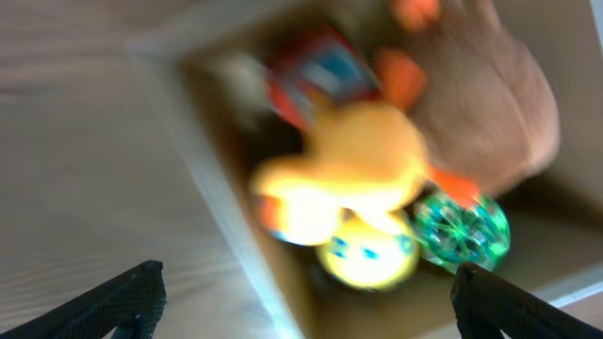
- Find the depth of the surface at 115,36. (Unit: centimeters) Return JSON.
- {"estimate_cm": 22.3}
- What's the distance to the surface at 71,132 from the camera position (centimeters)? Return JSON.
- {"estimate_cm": 23.5}
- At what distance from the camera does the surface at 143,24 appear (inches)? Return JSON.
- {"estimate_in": 8.8}
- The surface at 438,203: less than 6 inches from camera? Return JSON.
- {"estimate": false}
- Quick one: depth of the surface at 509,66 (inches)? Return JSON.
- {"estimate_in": 6.6}
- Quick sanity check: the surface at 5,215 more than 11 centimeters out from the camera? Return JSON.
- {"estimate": true}
